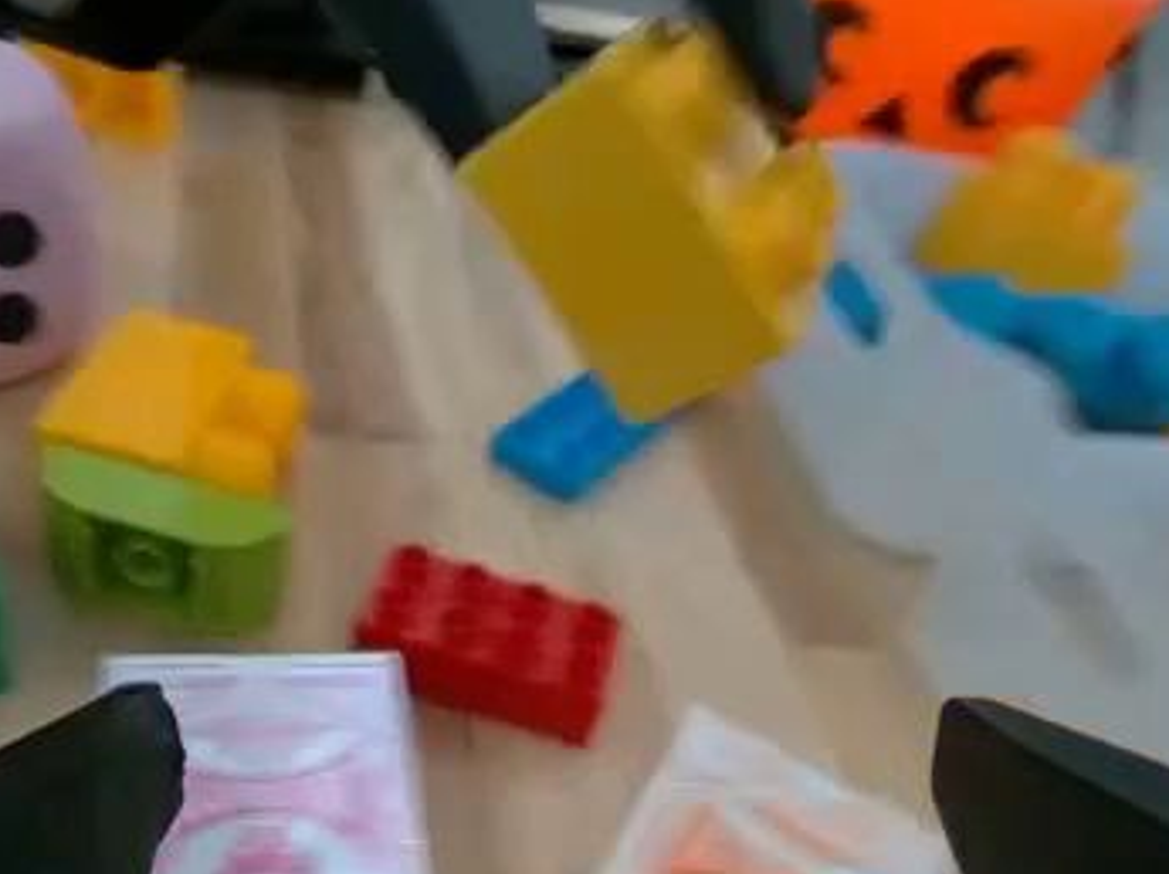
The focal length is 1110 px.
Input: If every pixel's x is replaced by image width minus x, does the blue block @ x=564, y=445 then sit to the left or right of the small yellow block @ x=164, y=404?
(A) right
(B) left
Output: B
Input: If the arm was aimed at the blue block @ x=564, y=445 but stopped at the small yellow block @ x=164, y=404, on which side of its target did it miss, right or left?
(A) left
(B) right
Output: A
